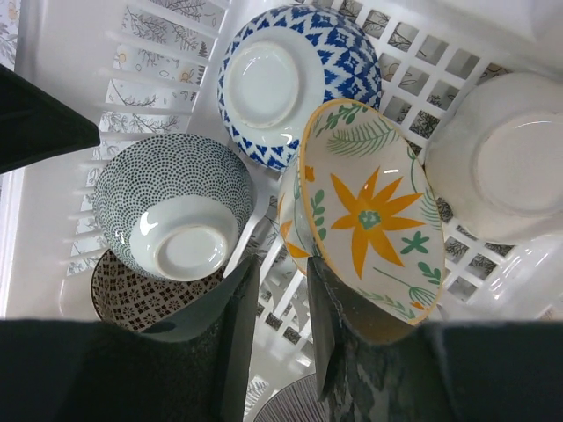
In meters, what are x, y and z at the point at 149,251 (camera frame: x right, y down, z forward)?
(-0.085, 0.022, 0.216)

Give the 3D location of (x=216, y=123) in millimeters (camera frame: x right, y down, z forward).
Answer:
(-59, -80, 301)

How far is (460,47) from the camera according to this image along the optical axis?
0.204m

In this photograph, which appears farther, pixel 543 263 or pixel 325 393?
pixel 543 263

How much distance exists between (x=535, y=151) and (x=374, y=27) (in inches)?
5.08

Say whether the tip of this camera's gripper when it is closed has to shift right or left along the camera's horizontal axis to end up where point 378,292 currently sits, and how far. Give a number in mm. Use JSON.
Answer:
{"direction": "right", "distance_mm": 48}

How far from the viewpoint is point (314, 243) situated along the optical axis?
0.155 metres

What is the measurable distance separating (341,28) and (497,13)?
0.081 meters

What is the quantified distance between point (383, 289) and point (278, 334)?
168mm

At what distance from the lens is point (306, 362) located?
0.312m

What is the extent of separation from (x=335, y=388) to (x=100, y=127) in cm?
21.2

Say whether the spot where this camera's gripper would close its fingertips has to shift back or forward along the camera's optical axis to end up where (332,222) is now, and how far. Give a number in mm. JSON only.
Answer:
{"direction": "forward", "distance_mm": 39}

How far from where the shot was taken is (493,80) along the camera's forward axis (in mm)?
188

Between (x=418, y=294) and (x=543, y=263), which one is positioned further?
(x=543, y=263)

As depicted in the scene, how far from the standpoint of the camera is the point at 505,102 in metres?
0.171

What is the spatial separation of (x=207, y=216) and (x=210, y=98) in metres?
0.128

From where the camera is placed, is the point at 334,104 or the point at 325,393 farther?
the point at 334,104

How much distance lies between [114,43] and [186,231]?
0.115m

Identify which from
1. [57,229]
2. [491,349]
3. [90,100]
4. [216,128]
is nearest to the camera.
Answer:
[491,349]

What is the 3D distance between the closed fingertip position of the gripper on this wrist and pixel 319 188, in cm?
5.5

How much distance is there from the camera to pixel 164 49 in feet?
0.714

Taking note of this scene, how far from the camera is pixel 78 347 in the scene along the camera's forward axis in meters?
0.032

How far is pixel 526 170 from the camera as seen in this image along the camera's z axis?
0.159 m

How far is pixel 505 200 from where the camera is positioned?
0.165 meters

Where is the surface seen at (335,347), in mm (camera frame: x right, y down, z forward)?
(11, 30, 77)

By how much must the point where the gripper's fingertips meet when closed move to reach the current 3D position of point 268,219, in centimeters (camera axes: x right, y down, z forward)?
(-1.2, -1.5, 12.8)

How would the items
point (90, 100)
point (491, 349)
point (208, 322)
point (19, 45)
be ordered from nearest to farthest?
point (491, 349) → point (208, 322) → point (19, 45) → point (90, 100)
